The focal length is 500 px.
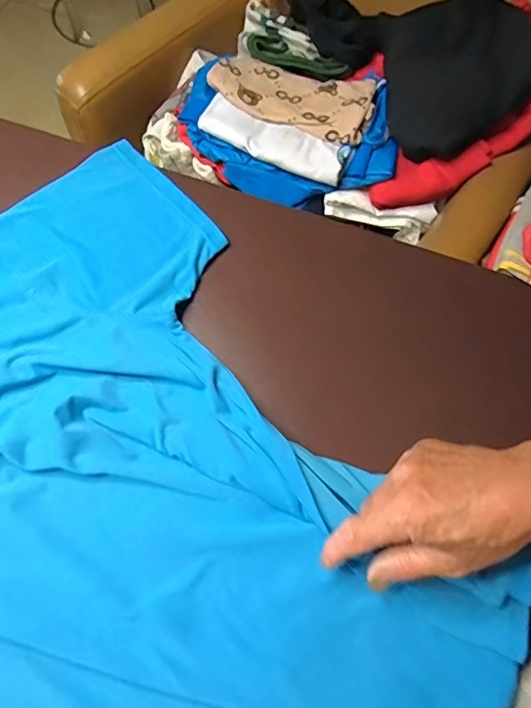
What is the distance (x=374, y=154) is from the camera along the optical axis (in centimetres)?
75.1

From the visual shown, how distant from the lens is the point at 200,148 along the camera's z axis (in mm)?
792

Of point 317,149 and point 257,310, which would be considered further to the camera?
point 317,149

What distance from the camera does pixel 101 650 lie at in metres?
0.371

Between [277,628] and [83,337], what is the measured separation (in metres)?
0.298

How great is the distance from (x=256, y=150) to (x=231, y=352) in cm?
34.8

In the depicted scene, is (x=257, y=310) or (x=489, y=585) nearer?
(x=489, y=585)

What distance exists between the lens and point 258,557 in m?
0.405

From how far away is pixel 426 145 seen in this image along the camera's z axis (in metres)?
0.717

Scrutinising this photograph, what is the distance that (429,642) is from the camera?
1.271 feet

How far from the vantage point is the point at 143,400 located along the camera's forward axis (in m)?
0.442

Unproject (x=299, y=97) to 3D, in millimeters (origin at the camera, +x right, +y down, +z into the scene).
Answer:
(54, -408, 797)

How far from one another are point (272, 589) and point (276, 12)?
0.892m

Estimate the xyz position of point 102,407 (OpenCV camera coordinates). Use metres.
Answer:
(-0.142, 0.047, 0.437)

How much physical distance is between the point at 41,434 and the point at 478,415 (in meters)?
0.417

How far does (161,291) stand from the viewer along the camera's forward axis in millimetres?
486

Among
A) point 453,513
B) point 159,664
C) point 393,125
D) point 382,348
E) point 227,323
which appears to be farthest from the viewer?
point 393,125

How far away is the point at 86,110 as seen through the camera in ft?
2.653

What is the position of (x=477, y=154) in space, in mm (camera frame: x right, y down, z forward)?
(304, -287, 722)

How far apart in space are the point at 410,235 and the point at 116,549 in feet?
2.113

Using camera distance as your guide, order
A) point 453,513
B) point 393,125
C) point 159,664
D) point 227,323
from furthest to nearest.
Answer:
point 393,125 > point 227,323 > point 159,664 > point 453,513

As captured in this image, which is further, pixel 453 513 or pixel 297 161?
pixel 297 161

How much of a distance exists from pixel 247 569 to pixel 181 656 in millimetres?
77
